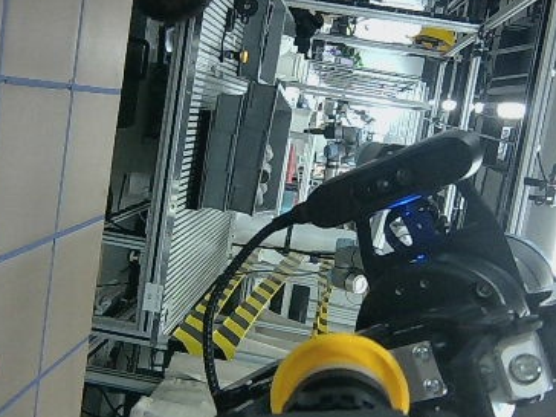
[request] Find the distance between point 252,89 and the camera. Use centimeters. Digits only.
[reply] 203.7
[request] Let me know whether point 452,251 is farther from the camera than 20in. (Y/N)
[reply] N
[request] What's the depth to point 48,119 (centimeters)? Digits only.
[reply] 101.4
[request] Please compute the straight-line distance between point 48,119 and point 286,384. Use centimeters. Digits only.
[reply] 88.8
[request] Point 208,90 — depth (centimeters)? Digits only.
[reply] 205.7
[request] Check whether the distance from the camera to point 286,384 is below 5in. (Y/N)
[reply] N
